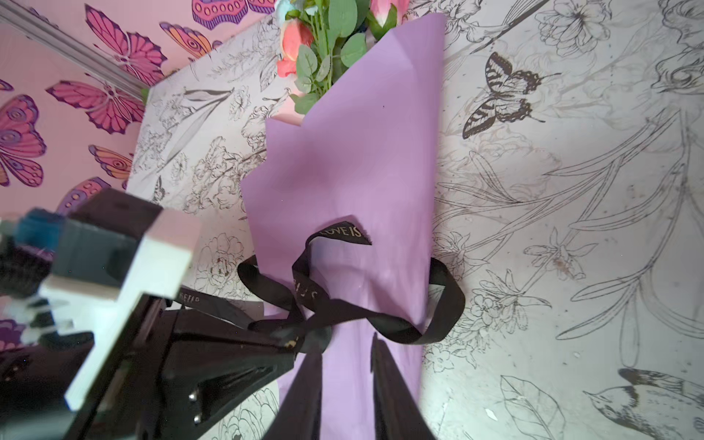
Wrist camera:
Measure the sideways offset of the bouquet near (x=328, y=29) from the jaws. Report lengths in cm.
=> left 1.5
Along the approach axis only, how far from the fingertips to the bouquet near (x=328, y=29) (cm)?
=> 28.6
